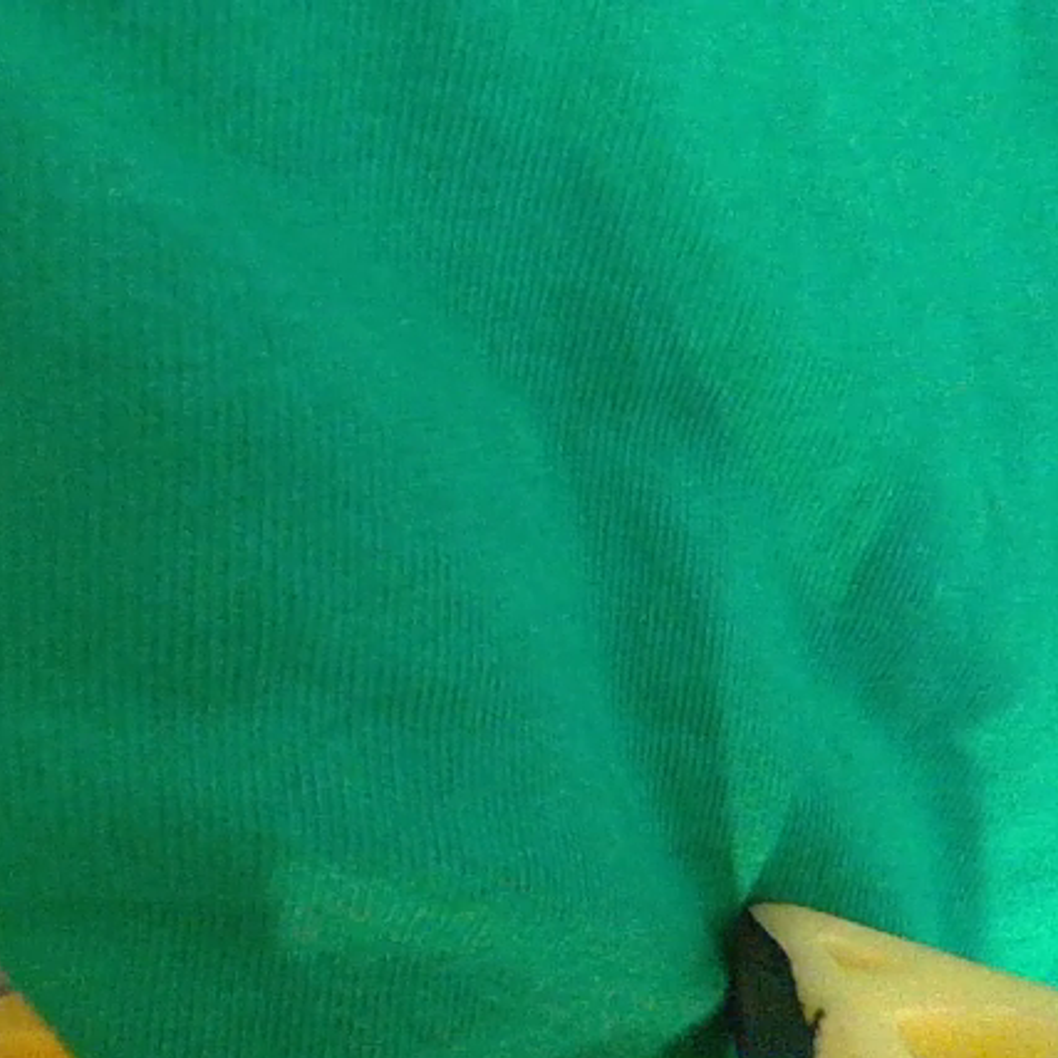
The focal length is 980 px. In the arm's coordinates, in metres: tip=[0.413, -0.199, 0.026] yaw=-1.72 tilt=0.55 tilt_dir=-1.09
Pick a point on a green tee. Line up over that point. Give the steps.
Green tee: pixel (439, 447)
Spot straight below the gripper: (490, 957)
Offset right in the image ≈ -0.003 m
Offset up in the image ≈ 0.048 m
Image right, in the arm's axes = (cos(yaw), sin(yaw)) = (cos(-1.72), sin(-1.72)) = (-0.149, -0.989)
Image up, in the arm's axes = (-sin(yaw), cos(yaw)) = (0.989, -0.149)
Move = offset right * image right + offset up * image up = -0.003 * (-0.149, -0.989) + 0.048 * (0.989, -0.149) = (0.048, -0.004) m
Target = tip + move = (0.413, -0.199) + (0.048, -0.004) = (0.461, -0.203) m
Length of the move = sqrt(0.048^2 + (-0.004)^2) = 0.048 m
Lined up already (within 0.02 m)? 0.048 >= 0.02, so no
